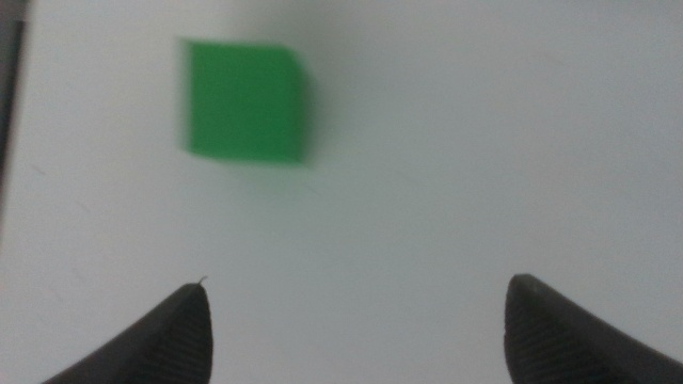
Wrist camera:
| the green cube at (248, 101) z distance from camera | 8.1 inches |
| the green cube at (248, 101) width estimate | 1.9 inches |
